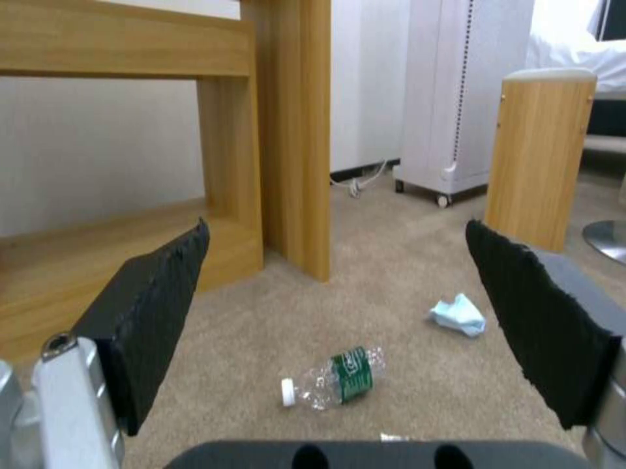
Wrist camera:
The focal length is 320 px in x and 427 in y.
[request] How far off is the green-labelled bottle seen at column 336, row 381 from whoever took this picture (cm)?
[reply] The estimated depth of the green-labelled bottle seen at column 336, row 381 from the camera is 42.9 cm.
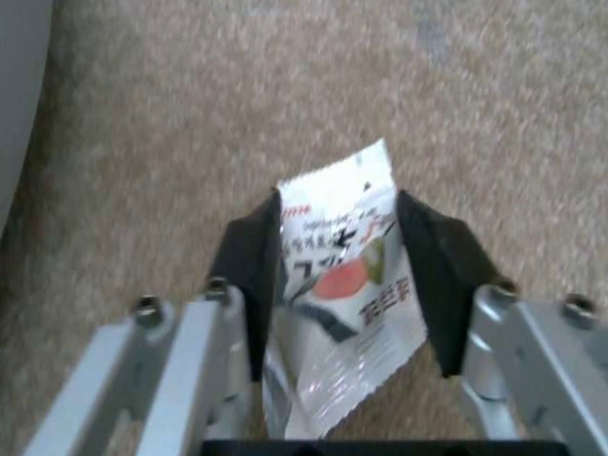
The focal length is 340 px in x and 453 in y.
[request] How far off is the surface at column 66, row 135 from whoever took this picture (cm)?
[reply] The estimated depth of the surface at column 66, row 135 from the camera is 16.6 cm.
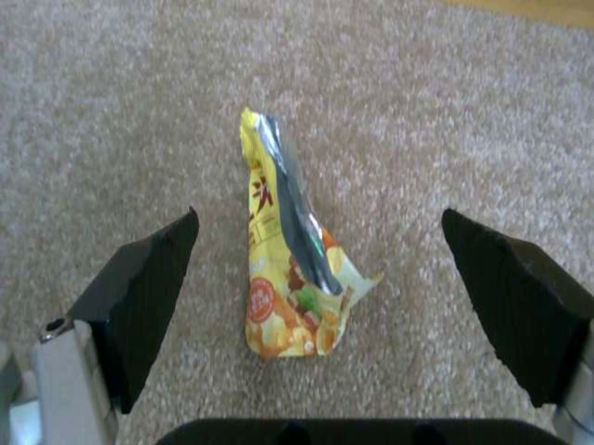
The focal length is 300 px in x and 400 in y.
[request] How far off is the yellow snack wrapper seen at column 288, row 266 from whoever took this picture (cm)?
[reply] The estimated depth of the yellow snack wrapper seen at column 288, row 266 from the camera is 12.8 cm.
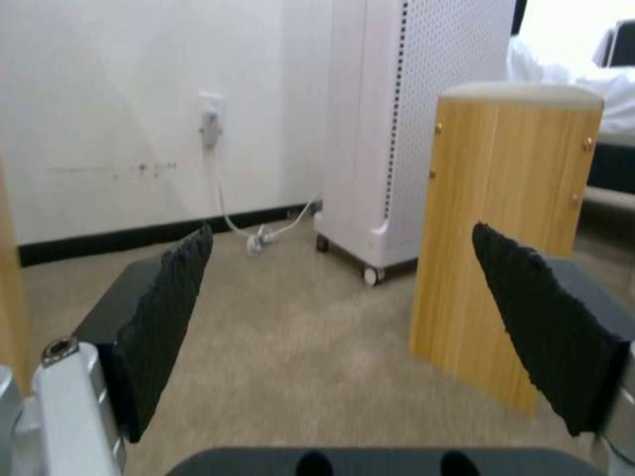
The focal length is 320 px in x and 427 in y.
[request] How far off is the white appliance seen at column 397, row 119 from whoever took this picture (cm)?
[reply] The estimated depth of the white appliance seen at column 397, row 119 from the camera is 69.5 cm.
